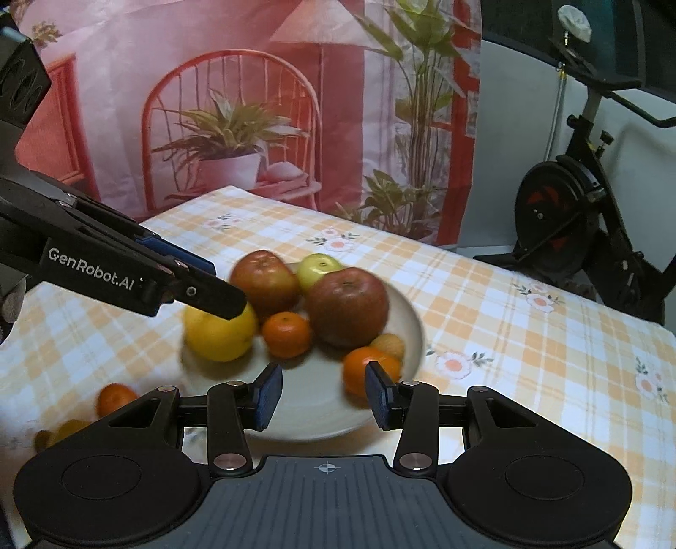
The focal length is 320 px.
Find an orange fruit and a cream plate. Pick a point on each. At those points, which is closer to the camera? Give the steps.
Orange fruit: pixel (287, 334), depth ≈ 23.5 cm
Cream plate: pixel (315, 409), depth ≈ 21.2 cm
Depths: 21.2 < 23.5
Closer to the camera: cream plate
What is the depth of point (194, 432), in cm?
19.8
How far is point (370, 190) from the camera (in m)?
0.812
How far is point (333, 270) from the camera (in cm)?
28.3
